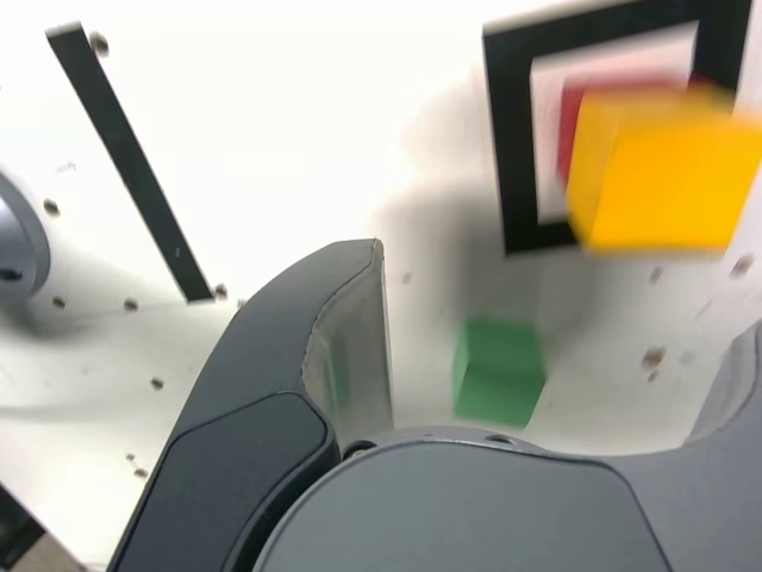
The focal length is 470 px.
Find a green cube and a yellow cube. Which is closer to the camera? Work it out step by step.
Green cube: at (498, 372), depth ≈ 22.9 cm
Yellow cube: at (664, 163), depth ≈ 12.9 cm
Compare the depths: 12.9 < 22.9
Closer to the camera: yellow cube
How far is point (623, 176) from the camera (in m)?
0.13
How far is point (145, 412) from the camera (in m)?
0.35
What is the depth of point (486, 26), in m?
0.18
